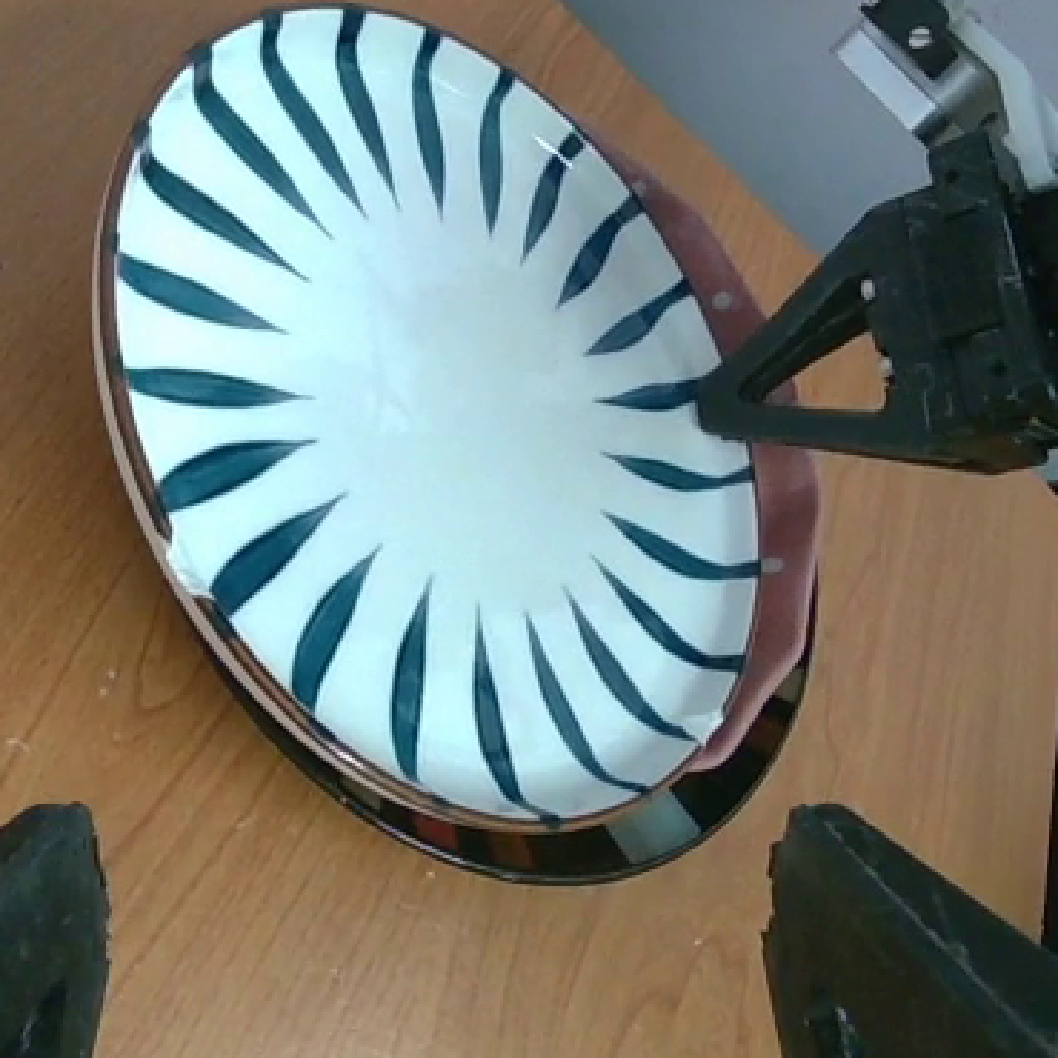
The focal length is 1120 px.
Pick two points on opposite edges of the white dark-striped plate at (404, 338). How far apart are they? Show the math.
True span ≈ 20.6 cm
Edge pixels: (201, 52), (651, 789)
Span in pixels = sqrt((651 - 201)^2 + (789 - 52)^2) = 864 px
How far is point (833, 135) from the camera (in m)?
0.475
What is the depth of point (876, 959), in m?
0.072
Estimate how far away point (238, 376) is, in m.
0.259
